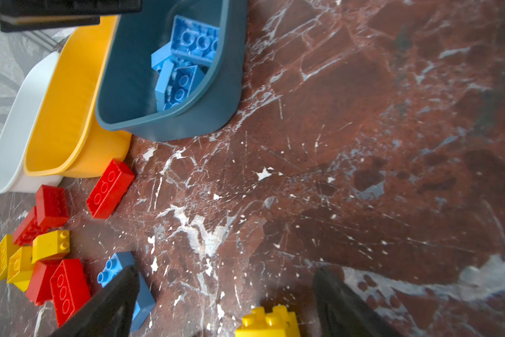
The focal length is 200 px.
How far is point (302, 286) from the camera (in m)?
0.14
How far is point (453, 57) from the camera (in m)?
0.13
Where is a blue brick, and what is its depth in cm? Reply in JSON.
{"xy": [193, 44], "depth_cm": 20.1}
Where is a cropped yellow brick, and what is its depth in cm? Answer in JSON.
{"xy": [50, 245], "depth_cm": 27.5}
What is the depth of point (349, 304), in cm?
6.8
